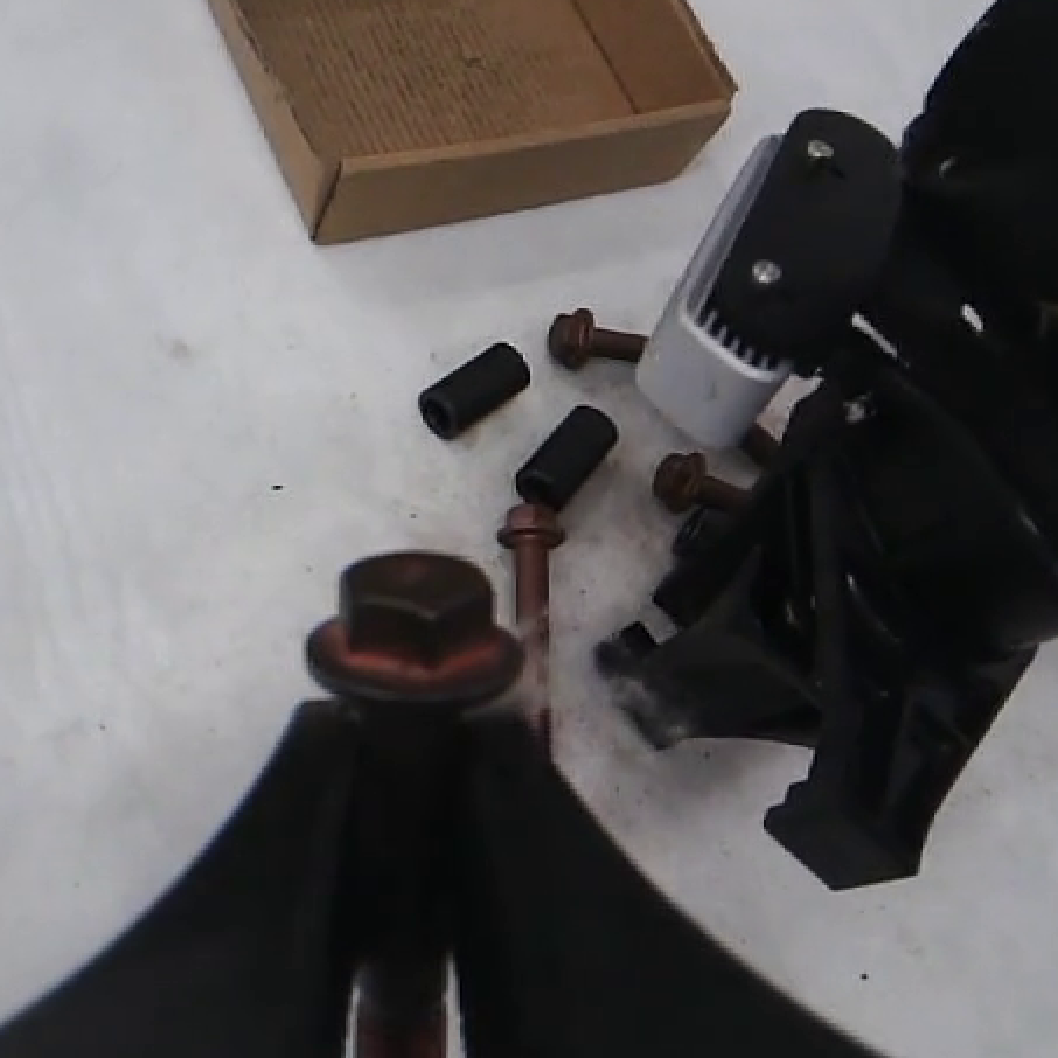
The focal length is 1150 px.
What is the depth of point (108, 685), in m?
0.307
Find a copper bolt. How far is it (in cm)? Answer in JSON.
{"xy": [414, 636], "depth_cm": 10.5}
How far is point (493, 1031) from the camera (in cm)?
9.0
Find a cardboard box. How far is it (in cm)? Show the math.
Position in the image: (461, 78)
Opposite edges: (251, 102), (732, 102)
Apparent span = 732 − 251 = 481 px
Real span ≈ 16.9 cm
Distance = focal length × real span ÷ apparent span = 1150 × 16.9 ÷ 481 = 40.4 cm
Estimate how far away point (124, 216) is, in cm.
37.7
